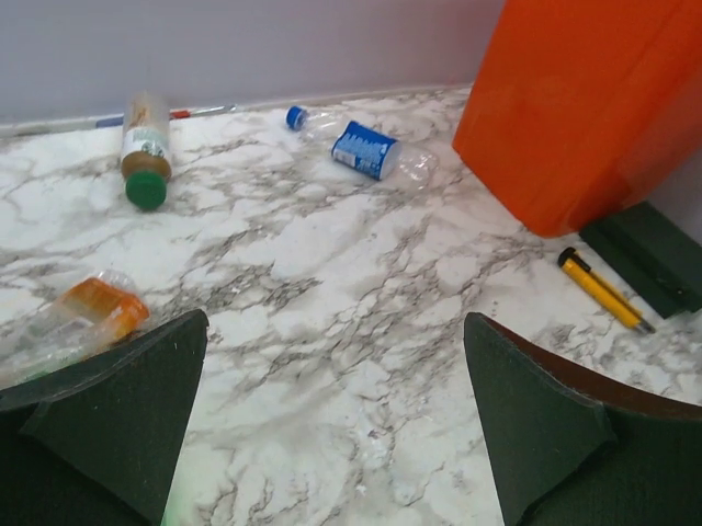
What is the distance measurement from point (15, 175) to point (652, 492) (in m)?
0.606

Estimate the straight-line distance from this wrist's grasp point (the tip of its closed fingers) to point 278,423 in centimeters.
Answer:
25.3

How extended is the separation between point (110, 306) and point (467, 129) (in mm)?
544

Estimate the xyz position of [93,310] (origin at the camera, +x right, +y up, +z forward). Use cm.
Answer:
(-21.9, -3.6, 35.8)

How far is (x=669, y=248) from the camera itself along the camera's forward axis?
56.8 centimetres

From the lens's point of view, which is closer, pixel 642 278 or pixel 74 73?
pixel 74 73

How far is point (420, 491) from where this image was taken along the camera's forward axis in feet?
1.174

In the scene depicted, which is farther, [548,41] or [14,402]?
[548,41]

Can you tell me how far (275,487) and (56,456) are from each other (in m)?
0.298

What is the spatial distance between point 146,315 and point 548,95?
50.8 centimetres

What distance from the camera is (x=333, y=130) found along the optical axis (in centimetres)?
63.4

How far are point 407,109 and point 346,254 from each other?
376 mm

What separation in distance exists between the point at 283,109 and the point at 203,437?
504mm

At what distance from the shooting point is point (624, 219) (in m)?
0.590

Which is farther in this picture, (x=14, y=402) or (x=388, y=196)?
(x=388, y=196)

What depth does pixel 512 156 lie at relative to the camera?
595mm

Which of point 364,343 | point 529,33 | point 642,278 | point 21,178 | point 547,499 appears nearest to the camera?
point 547,499

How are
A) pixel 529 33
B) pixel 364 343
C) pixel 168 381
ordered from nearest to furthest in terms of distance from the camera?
pixel 168 381
pixel 364 343
pixel 529 33

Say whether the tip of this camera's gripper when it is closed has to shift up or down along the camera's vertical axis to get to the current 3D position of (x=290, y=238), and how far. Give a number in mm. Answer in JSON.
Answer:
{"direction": "up", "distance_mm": 54}

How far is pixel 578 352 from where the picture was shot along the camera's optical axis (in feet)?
1.605

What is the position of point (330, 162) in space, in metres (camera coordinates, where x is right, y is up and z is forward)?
(-0.034, 0.150, 0.610)

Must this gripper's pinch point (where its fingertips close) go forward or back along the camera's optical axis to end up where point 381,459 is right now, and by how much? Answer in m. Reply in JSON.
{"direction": "forward", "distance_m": 0.218}

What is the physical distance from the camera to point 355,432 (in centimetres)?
37.7

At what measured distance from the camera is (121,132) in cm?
55.7

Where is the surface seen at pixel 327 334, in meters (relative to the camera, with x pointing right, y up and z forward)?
(-0.027, -0.067, 0.433)

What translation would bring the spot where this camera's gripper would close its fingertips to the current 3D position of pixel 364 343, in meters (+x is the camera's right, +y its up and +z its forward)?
(0.017, -0.057, 0.287)

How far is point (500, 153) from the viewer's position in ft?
2.011
